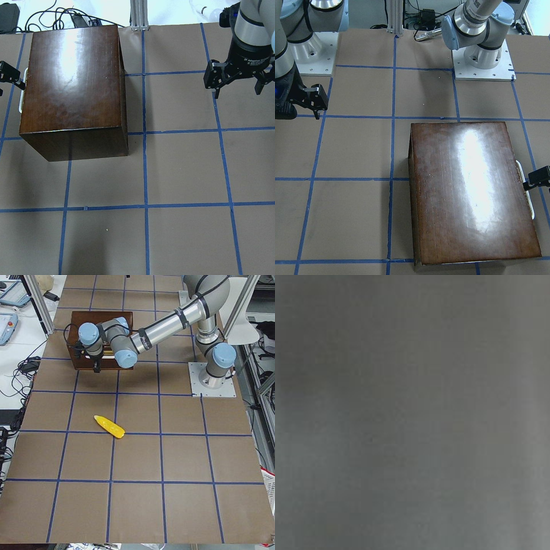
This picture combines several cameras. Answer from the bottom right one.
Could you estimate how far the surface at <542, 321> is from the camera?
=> About 11.4 in.
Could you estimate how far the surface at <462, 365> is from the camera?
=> About 11.3 in.
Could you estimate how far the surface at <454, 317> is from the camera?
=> About 11.1 in.
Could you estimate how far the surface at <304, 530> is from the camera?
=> About 11.2 in.
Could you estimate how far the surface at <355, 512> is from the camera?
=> About 11.3 in.
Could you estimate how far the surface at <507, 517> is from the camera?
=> About 11.9 in.
